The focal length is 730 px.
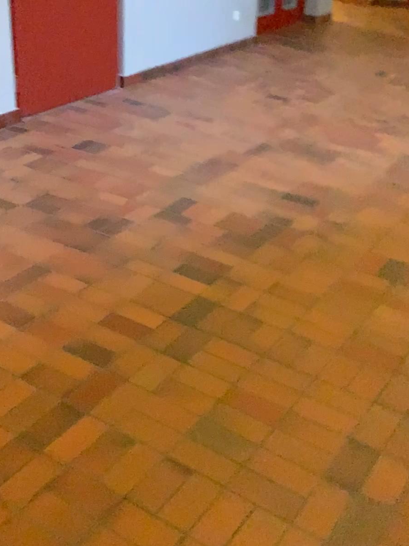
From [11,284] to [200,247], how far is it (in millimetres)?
872

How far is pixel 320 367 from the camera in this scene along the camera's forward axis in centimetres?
260

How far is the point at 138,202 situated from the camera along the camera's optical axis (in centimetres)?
375

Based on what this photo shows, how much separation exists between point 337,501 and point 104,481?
642mm

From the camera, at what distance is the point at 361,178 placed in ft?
13.7

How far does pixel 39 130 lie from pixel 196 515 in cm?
331

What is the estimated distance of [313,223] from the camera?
3.61 metres

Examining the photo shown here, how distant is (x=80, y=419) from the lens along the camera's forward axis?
90.6 inches

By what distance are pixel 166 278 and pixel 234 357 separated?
0.60 m

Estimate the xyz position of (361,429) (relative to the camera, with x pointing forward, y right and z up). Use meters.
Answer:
(2.33, 0.48, -0.48)

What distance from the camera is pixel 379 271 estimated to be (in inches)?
126

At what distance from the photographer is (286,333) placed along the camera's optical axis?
2.77m

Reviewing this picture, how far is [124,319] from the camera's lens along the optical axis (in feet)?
9.20

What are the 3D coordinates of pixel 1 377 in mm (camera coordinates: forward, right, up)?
(2454, -683, -352)

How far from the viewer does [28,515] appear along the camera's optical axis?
196 centimetres

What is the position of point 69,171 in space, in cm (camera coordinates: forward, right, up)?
(410, -77, 57)
